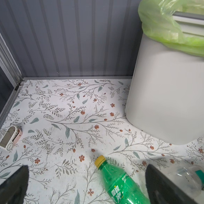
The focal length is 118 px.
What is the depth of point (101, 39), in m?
0.463
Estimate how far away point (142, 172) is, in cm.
31.2
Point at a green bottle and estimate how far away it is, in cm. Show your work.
Position in the image: (117, 188)
Opposite edges: (109, 194), (131, 178)
Apparent size = √((131 − 109)² + (194 − 178)²) = 27 px
True size ≈ 5.8 cm
Depth = focal length × true size / apparent size = 118 × 5.8 / 27 = 25.3 cm
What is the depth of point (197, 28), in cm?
14.6
